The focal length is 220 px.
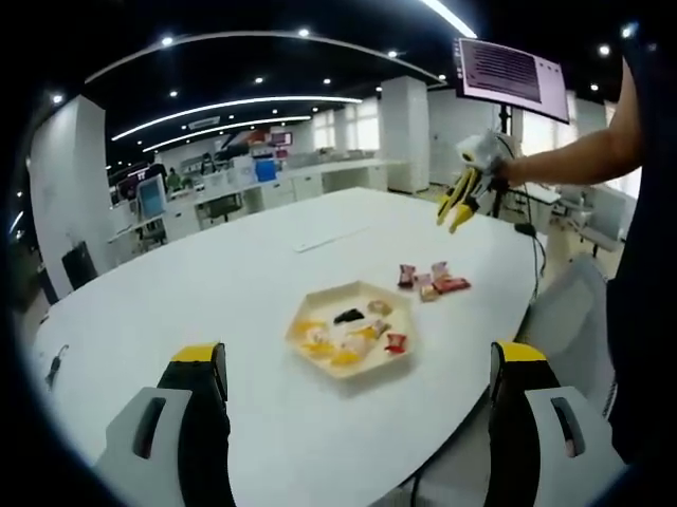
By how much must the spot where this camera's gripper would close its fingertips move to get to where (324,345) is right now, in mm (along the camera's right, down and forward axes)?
(-44, 96, 198)

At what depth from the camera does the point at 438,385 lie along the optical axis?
258mm

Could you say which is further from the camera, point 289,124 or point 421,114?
point 289,124

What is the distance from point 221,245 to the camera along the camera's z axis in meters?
0.756

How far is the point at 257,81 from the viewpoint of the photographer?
3.411 m

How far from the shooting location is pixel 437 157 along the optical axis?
467.3 cm

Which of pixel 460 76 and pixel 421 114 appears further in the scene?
pixel 421 114

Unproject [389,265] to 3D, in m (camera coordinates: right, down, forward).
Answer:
(0.091, 0.036, 0.560)

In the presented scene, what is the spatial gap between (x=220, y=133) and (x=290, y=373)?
751.7 cm

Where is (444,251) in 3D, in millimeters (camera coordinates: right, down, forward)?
(261, 2, 606)

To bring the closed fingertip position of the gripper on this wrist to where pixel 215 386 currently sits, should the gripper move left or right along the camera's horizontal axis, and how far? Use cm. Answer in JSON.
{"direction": "left", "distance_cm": 5.4}

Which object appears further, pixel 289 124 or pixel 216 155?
pixel 289 124

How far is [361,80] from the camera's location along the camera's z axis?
4.176 m

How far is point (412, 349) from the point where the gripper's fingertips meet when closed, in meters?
0.208

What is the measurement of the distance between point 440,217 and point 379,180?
10.453ft

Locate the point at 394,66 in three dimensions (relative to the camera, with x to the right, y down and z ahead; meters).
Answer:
(0.808, -3.745, 3.309)

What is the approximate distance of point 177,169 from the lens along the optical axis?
4954 millimetres

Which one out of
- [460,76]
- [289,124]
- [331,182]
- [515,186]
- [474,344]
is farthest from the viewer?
[289,124]

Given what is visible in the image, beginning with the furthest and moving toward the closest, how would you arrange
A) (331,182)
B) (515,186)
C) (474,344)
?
(331,182) > (515,186) > (474,344)

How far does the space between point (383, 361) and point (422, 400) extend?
0.263 feet

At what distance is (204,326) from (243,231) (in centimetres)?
58.2

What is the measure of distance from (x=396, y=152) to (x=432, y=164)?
1.080 metres

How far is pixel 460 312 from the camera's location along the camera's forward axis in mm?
386

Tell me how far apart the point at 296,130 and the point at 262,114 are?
123.2 centimetres

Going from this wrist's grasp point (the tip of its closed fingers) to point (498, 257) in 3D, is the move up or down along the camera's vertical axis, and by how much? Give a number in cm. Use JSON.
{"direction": "up", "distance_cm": 3.3}

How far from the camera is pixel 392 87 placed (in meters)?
3.766

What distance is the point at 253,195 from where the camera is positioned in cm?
263.7
